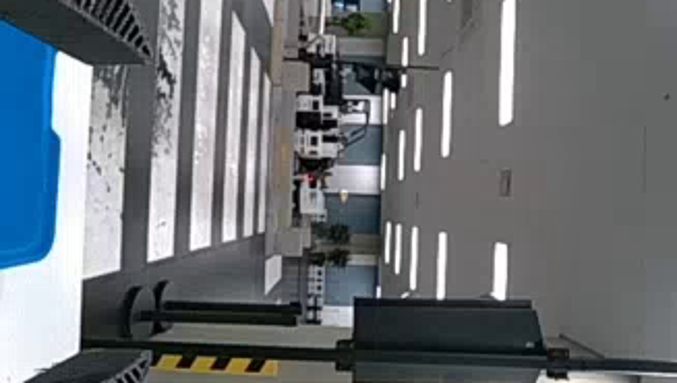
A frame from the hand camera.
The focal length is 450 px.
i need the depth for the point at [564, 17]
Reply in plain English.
322 centimeters, roughly.

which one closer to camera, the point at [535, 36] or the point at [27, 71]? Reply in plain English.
The point at [27, 71] is closest.

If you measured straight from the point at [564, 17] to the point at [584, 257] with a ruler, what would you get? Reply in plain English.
Approximately 169 centimeters.

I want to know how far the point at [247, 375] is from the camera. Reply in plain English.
Its depth is about 227 centimeters.

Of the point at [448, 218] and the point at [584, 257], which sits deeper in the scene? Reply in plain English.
The point at [448, 218] is deeper.

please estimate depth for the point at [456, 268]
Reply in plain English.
537 centimeters from the camera.

